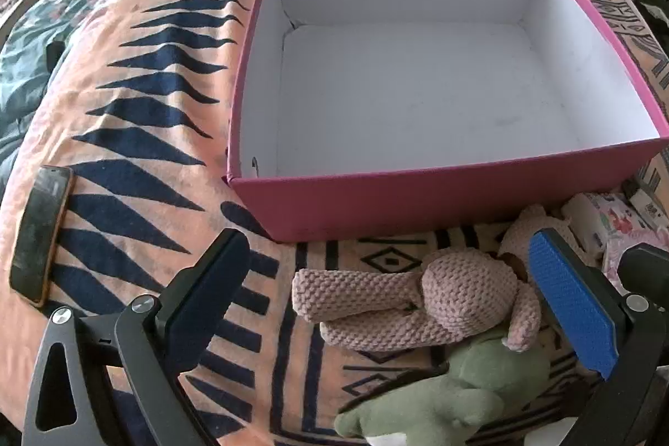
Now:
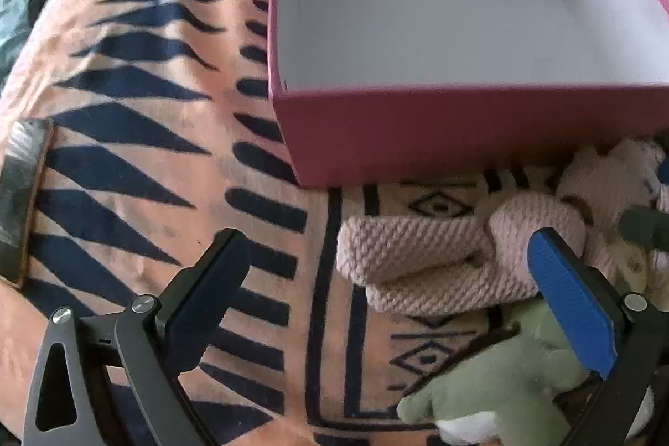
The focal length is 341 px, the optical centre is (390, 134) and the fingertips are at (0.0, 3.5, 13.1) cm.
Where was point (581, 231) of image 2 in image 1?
[508, 286]
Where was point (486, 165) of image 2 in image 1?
[438, 224]
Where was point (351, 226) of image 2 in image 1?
[299, 276]
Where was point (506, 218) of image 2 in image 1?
[430, 275]
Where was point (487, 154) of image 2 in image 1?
[438, 215]
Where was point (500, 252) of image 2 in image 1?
[425, 302]
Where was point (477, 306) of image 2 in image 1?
[406, 346]
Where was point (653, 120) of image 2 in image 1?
[609, 174]
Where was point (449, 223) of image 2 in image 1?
[382, 276]
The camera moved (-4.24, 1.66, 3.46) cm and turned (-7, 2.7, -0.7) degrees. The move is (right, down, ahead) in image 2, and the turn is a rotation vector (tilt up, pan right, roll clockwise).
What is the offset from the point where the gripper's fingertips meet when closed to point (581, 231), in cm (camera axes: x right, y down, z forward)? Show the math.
Match in image 1: (508, 286)
Lens distortion: too large to triangulate
Depth by eye ≈ 15.4 cm
Right of the camera ≈ 10.1 cm
Down from the camera ≈ 5.1 cm
From the fingertips = (right, down, depth) - fingertips = (10.1, 5.1, 15.4) - (0.0, 3.5, 13.1) = (10.1, 1.6, 2.3) cm
Is that point where the fingertips would close? no
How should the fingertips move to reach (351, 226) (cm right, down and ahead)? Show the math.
Match in image 1: (299, 276)
Lens distortion: too large to triangulate
Depth by eye ≈ 14.5 cm
Right of the camera = (x - centre x) × depth / focal length = (351 - 390) × 14.5 / 341 = -1.7 cm
Down from the camera = (y - centre y) × depth / focal length = (226 - 134) × 14.5 / 341 = 3.9 cm
From the fingertips = (right, down, depth) - fingertips = (-1.7, 3.9, 14.5) - (0.0, 3.5, 13.1) = (-1.7, 0.4, 1.4) cm
Is that point where the fingertips would close? maybe
